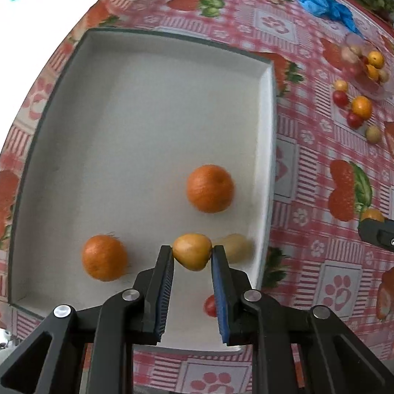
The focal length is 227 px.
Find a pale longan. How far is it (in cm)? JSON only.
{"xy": [236, 247], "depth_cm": 18.8}
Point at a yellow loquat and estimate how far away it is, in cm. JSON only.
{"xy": [191, 251], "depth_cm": 11.5}
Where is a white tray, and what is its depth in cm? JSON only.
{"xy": [125, 90], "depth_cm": 21.9}
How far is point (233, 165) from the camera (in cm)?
22.2
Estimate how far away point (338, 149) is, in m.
0.248
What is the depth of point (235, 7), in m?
0.275
